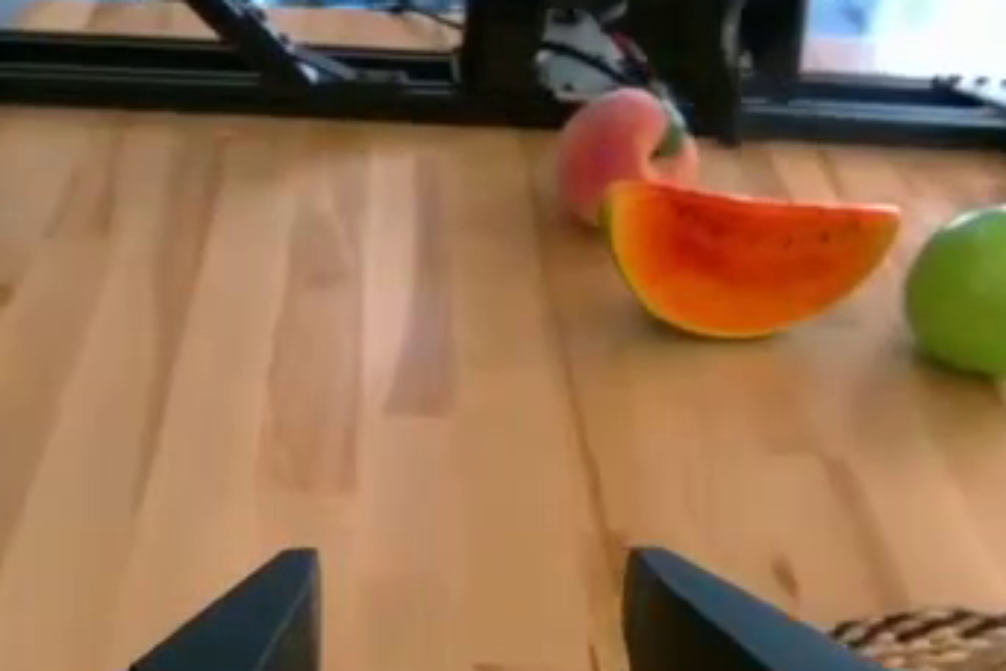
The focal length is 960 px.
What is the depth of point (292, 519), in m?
0.387
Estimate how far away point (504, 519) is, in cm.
39.2
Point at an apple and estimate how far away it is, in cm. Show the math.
Position in the image: (1004, 278)
Edge pixels: (1001, 207), (1001, 375)
Size in pixels = 375 − 207 = 168 px
Physical size ≈ 7.9 cm
Distance from the camera = focal length × physical size ÷ size in pixels = 960 × 7.9 ÷ 168 = 45.1 cm
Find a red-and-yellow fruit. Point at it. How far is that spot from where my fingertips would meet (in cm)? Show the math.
Where the fingertips would meet: at (501, 608), depth ≈ 10.9 cm
Red-and-yellow fruit: at (736, 263), depth ≈ 46.2 cm
Forward = object depth − fingertip depth = 46.2 − 10.9 = 35.3 cm
Right of the fingertips ≈ 14.8 cm
Down from the fingertips ≈ -10.6 cm
Total distance = √(forward² + right² + down²) = √(35.3² + 14.8² + (-10.6)²) = 39.7 cm
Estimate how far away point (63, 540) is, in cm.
37.3
